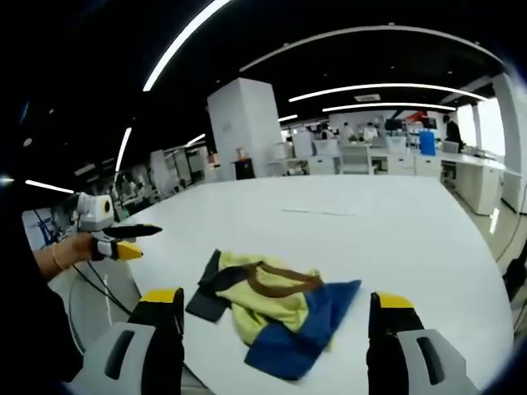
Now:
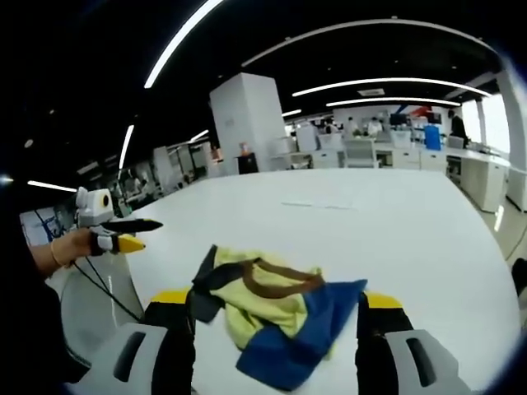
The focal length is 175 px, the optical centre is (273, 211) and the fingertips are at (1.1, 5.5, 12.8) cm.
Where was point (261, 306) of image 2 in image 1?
[266, 305]
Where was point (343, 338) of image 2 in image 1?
[342, 332]
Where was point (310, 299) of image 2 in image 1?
[310, 297]
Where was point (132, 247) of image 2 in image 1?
[130, 254]
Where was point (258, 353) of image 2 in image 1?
[264, 348]
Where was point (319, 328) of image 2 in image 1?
[320, 322]
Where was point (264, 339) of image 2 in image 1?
[270, 335]
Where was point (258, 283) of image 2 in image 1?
[262, 284]
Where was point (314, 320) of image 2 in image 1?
[315, 316]
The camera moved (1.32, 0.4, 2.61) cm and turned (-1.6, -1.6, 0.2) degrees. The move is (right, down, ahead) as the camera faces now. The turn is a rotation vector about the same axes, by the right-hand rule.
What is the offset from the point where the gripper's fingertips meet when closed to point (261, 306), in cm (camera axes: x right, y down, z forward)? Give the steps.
Same point in image 1: (266, 305)
Lens distortion: large, but it has little effect on this depth
With the camera's turn undone = (266, 305) rotated by (1.6, 1.6, -0.2) degrees = (271, 299)
Disparity in x = 271 - 261 = 10 px
Pixels from centre = 271 - 273 = -2 px
Depth = (focal length × move right - pixels from centre × move ahead) / disparity = (175 × 1.32 - (-2) × 2.61) / 10 = (231 - (-5.22)) / 10 = 236.22 / 10 = 23.6 cm
Right of the camera ≈ -1.8 cm
Down from the camera ≈ 14.3 cm
Offset = (right, down, depth) - fingertips = (-1.8, 14.3, 23.6) - (1.1, 5.5, 12.8) = (-2.9, 8.8, 10.8) cm
Between the fingers? no
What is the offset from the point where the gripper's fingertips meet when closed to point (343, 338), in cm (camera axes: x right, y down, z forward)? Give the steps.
Same point in image 1: (342, 332)
Lens distortion: too large to triangulate
Depth ≈ 16.7 cm
Right of the camera ≈ 9.0 cm
Down from the camera ≈ 16.2 cm
Offset = (right, down, depth) - fingertips = (9.0, 16.2, 16.7) - (1.1, 5.5, 12.8) = (7.9, 10.7, 3.9) cm
Between the fingers? no
